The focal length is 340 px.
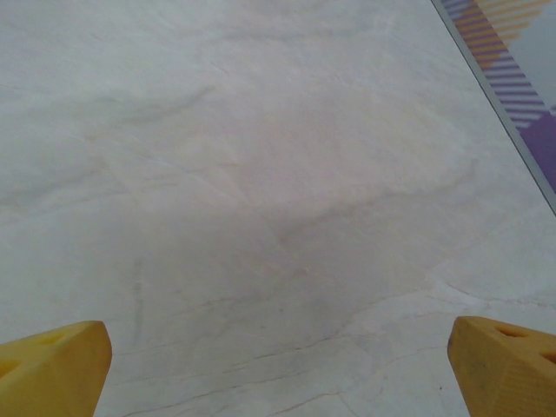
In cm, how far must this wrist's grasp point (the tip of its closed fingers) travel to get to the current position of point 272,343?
9.3

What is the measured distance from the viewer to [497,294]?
0.214m

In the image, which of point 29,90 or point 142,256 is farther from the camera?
point 29,90

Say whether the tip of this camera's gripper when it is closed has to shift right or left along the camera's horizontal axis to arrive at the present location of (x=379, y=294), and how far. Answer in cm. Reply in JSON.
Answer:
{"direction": "right", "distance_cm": 6.1}

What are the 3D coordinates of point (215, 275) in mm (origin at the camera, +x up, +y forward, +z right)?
(-37, 190, -33)

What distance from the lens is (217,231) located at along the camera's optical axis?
20.1cm

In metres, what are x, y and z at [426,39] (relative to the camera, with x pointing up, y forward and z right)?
(0.163, 0.324, 0.146)

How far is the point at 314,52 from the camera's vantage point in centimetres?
28.8

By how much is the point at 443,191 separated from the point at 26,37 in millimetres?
319

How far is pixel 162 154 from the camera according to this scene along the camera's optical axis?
0.717 ft

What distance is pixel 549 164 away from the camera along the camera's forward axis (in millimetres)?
331

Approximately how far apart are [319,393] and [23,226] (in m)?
0.181

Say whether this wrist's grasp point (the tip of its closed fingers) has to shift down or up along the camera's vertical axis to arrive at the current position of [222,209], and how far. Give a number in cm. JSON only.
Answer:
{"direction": "up", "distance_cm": 3.5}

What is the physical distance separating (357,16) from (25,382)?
36.0cm

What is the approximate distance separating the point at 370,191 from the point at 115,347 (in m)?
0.177

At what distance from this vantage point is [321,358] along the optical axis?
18.0cm

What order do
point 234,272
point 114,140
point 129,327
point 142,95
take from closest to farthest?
1. point 129,327
2. point 234,272
3. point 114,140
4. point 142,95

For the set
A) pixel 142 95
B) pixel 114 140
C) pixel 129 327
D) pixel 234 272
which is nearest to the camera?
pixel 129 327

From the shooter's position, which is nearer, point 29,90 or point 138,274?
point 138,274

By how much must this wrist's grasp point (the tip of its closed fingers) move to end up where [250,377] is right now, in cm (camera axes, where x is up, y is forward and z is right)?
(-4.9, 7.7, -1.3)

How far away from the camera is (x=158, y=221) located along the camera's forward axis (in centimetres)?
19.8

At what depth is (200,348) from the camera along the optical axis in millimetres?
172

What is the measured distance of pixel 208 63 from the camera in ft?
0.857

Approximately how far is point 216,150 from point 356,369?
0.156m

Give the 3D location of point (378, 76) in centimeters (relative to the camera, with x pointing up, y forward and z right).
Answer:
(11.2, 28.8, 8.8)

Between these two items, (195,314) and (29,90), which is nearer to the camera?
(195,314)

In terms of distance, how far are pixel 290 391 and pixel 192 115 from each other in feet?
0.595
